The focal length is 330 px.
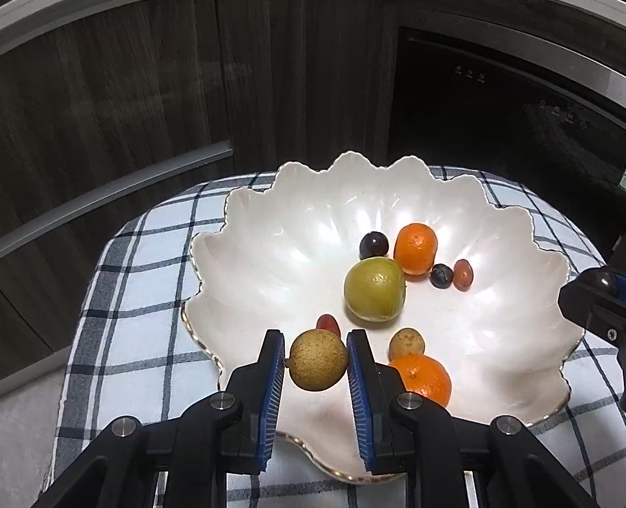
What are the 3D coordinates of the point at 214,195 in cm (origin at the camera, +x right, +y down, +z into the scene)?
(-11.9, -7.1, 38.2)

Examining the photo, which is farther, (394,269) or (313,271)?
(313,271)

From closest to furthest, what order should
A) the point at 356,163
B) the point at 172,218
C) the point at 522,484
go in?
1. the point at 522,484
2. the point at 356,163
3. the point at 172,218

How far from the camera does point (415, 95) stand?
0.667 m

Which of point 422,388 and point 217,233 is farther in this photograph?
point 217,233

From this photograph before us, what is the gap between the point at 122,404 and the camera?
0.194m

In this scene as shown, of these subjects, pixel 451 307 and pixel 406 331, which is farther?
pixel 451 307

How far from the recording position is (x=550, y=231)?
1.085 ft

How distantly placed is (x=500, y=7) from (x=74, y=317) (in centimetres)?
109.0

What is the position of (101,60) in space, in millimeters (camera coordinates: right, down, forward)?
(-340, -311, 379)

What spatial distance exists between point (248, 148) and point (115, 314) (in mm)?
492

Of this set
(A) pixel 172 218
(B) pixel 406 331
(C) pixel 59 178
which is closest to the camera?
(B) pixel 406 331

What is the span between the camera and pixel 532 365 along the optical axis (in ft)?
0.601

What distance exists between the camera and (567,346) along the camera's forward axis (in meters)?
0.164

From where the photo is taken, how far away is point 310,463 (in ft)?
0.580

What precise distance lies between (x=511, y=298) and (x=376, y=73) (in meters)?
0.667

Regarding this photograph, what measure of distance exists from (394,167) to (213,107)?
40.7 centimetres

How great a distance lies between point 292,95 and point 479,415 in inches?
25.55

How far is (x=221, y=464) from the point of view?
59 millimetres

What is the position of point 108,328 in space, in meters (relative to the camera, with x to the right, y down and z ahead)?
(-0.176, 0.063, 0.239)

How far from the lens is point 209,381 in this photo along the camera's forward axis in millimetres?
215

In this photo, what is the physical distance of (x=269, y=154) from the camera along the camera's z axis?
0.695 m

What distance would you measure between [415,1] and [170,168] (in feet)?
2.049
